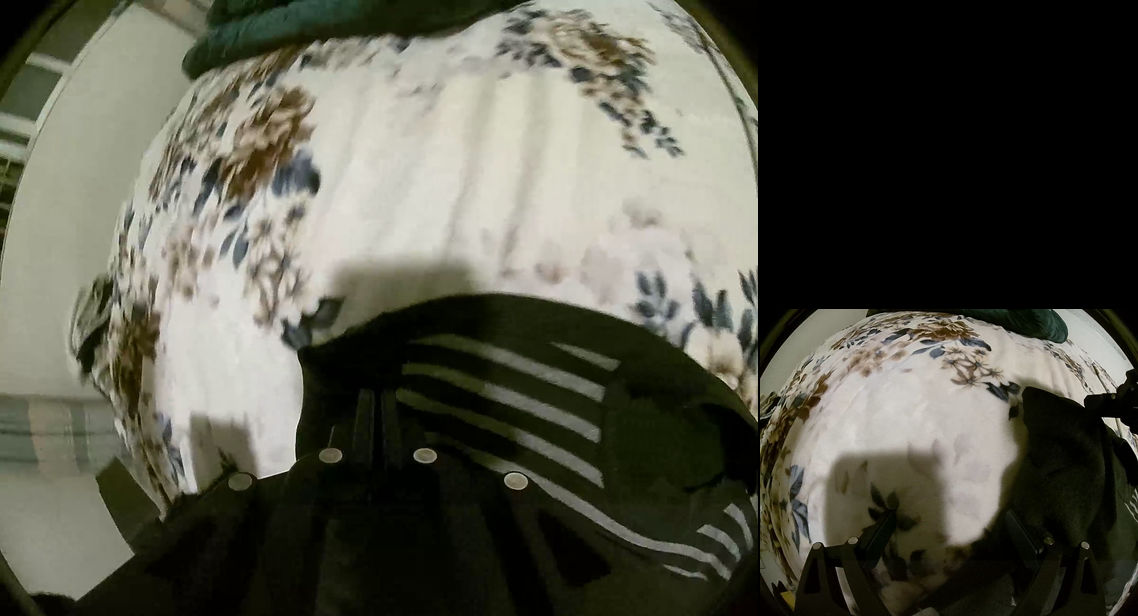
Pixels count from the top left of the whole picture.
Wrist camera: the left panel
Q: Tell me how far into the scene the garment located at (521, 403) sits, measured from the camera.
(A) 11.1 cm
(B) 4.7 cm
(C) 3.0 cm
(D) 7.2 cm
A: A
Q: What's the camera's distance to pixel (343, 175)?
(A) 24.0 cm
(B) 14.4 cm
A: B
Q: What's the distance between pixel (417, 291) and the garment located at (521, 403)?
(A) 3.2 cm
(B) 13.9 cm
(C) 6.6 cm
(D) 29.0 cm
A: C
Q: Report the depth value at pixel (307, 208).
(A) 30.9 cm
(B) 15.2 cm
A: B
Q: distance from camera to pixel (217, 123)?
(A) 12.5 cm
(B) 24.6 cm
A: B
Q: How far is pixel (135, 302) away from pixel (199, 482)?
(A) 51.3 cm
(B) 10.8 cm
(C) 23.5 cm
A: C
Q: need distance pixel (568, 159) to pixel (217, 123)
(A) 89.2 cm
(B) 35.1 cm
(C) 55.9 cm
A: B
